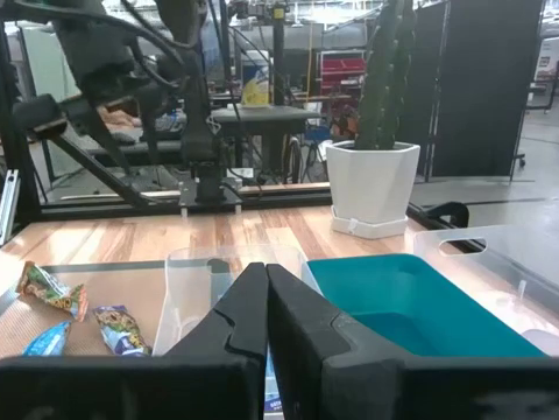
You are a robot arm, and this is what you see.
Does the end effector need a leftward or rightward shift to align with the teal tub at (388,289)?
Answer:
Right!
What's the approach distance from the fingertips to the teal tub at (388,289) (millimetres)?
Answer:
The teal tub at (388,289): 256 millimetres.
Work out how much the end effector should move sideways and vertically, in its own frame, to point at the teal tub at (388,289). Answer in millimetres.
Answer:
It's 163 millimetres right and 166 millimetres down in the gripper's frame.
